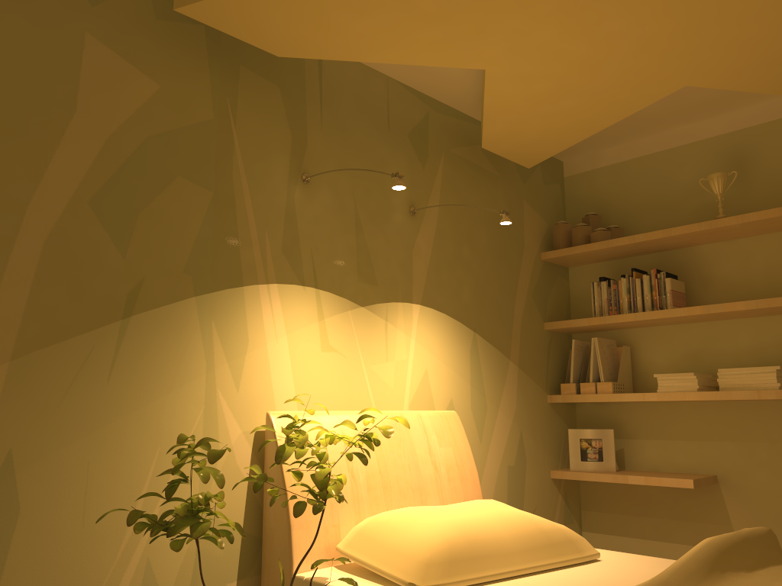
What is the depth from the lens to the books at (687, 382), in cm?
333.4
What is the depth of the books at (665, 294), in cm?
344.7
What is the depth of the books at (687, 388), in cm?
333.6
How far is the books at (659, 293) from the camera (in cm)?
346.5
